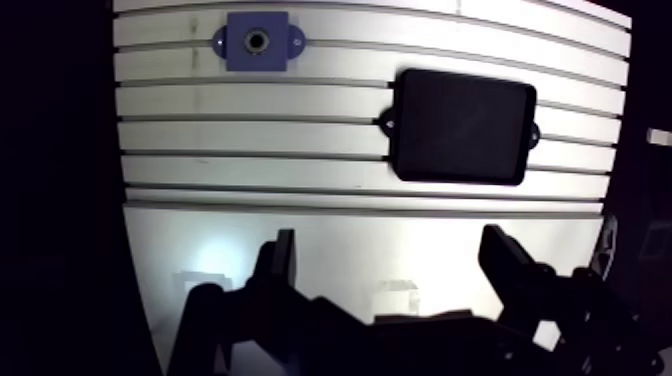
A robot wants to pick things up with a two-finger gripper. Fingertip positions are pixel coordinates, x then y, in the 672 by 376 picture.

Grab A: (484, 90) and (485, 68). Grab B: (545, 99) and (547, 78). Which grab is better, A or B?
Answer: A

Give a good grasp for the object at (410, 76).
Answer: [[470, 89], [472, 67]]

